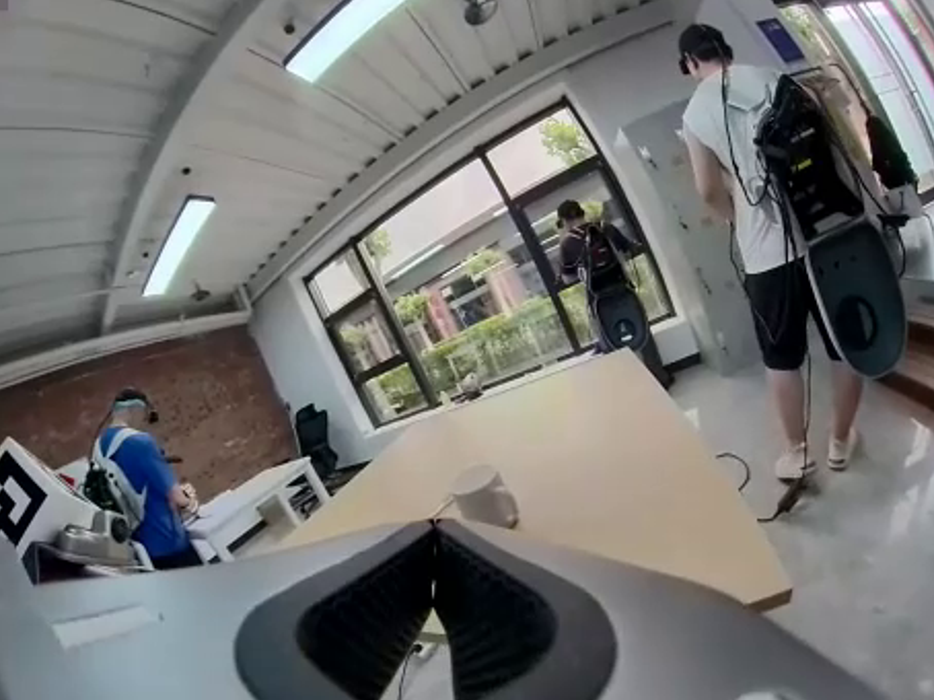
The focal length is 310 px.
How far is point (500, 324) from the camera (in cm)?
291.5
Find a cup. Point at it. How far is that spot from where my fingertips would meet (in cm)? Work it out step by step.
Where the fingertips would meet: at (423, 520), depth ≈ 10.7 cm
Cup: at (482, 497), depth ≈ 42.3 cm
Ahead = object depth - fingertip depth = 42.3 - 10.7 = 31.6 cm
Right of the fingertips ≈ 6.3 cm
Down from the fingertips ≈ 12.3 cm
Straight-line distance = √(ahead² + right² + down²) = √(31.6² + 6.3² + 12.3²) = 34.5 cm
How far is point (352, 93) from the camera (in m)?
1.606
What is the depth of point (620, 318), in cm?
184.4
